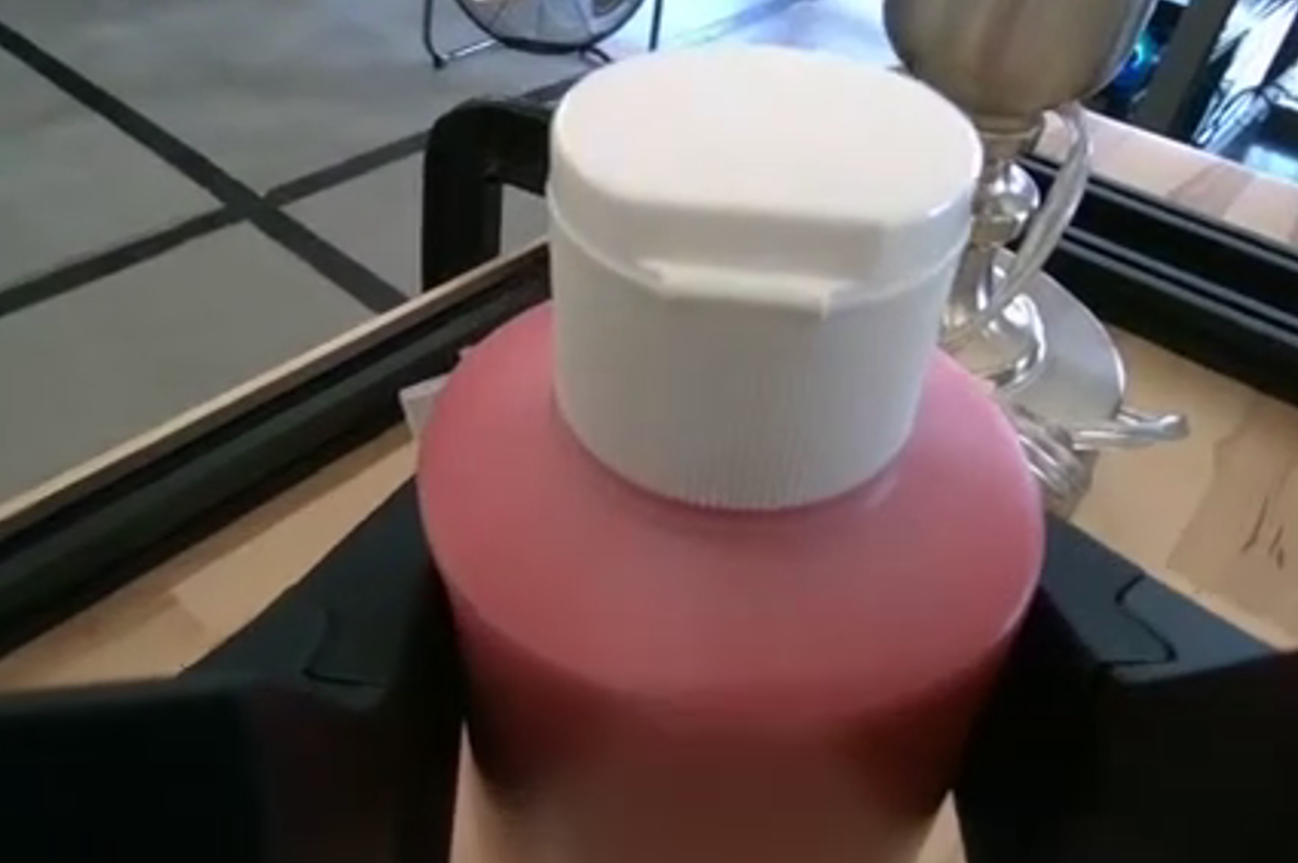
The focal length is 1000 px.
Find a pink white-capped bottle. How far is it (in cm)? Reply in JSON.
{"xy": [730, 494], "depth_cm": 6.6}
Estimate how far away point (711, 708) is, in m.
0.063
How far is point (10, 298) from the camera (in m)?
1.661
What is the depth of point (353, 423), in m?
0.271
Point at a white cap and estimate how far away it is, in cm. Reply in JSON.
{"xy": [763, 169], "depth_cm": 5.9}
